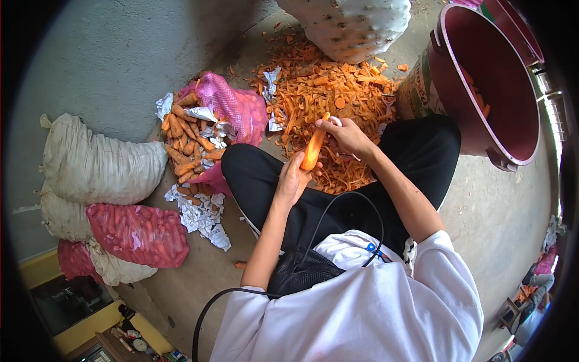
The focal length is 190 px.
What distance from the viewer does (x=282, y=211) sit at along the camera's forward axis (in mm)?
392

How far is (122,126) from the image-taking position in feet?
2.51

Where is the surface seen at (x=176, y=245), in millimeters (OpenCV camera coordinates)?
(-649, 361, 868)

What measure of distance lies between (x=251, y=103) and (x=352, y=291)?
0.67 m

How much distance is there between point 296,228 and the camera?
41.9cm

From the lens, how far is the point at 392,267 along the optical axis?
265 millimetres

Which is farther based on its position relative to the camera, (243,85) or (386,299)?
(243,85)

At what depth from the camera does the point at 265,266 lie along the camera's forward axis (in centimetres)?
35.6

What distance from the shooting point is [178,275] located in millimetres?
1127

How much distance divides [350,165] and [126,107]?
1227 millimetres

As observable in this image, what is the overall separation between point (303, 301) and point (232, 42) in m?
1.20

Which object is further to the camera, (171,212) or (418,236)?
(171,212)

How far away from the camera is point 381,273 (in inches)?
9.54

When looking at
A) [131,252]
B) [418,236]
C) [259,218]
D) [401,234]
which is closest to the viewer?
[418,236]

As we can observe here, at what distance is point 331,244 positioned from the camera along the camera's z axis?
1.231 feet

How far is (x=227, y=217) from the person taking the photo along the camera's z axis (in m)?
0.93

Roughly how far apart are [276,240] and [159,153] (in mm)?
944

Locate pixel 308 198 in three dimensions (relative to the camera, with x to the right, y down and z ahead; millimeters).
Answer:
(43, 39, 440)

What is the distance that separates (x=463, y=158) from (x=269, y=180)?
0.91 meters

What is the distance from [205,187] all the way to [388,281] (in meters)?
0.92

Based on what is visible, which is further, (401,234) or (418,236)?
(401,234)

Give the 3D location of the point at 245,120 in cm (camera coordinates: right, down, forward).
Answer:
(-15.5, -20.9, 59.8)

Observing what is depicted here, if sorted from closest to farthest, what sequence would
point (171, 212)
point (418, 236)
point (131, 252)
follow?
point (418, 236)
point (131, 252)
point (171, 212)
